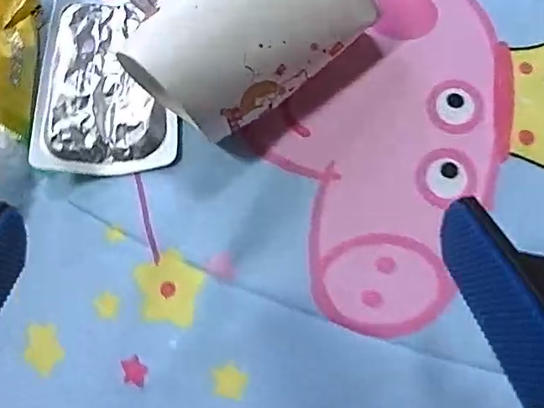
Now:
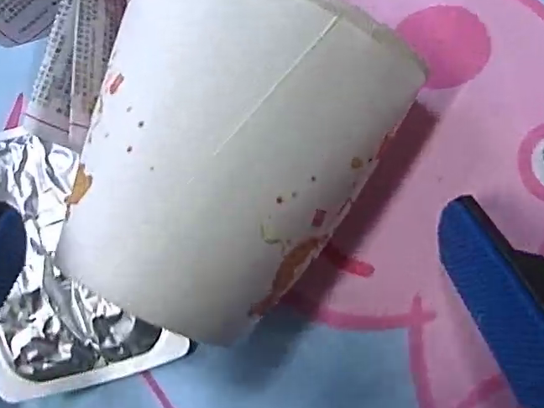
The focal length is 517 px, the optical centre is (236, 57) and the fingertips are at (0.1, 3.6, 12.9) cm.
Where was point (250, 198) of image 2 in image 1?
[244, 38]
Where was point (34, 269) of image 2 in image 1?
[90, 83]
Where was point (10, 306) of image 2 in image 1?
[64, 103]
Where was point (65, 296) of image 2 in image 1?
[104, 107]
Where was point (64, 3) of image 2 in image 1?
out of view
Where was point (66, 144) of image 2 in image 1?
[144, 7]
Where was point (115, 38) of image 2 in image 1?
out of view
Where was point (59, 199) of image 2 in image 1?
[126, 40]
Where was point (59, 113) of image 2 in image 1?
out of view
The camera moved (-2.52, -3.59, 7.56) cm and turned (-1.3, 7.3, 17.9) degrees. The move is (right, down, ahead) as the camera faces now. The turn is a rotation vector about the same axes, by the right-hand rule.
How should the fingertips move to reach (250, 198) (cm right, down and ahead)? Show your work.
Match in image 1: (244, 38)
Lens distortion: small
Without the rotation = (244, 38) rotated by (1.3, -7.3, -17.9) degrees = (171, 35)
Parallax in y = 35 - 198 = -163 px
Pixels from centre = 35 - 57 = -22 px
Depth = (focal length × move down - pixels from centre × move ahead) / parallax = (517 × (-3.59) - (-22) × 7.56) / (-163) = (-1856.03 - (-166.32)) / (-163) = -1689.71 / (-163) = 10.4 cm
Right of the camera = (x - centre x) × depth / focal length = (250 - 236) × 10.4 / 517 = 0.3 cm
Down from the camera = (y - centre y) × depth / focal length = (198 - 57) × 10.4 / 517 = 2.8 cm
From the fingertips = (right, down, depth) - fingertips = (0.3, 2.8, 10.4) - (0.1, 3.6, 12.9) = (0.2, -0.8, -2.5) cm
Between the fingers? maybe
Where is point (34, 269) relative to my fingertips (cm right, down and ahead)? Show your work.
Match in image 1: (90, 83)
Lens distortion: too large to triangulate
Depth by eye ≈ 14.5 cm
Right of the camera ≈ -6.4 cm
Down from the camera ≈ 6.7 cm
From the fingertips = (right, down, depth) - fingertips = (-6.4, 6.7, 14.5) - (0.1, 3.6, 12.9) = (-6.5, 3.1, 1.6) cm
Between the fingers? no
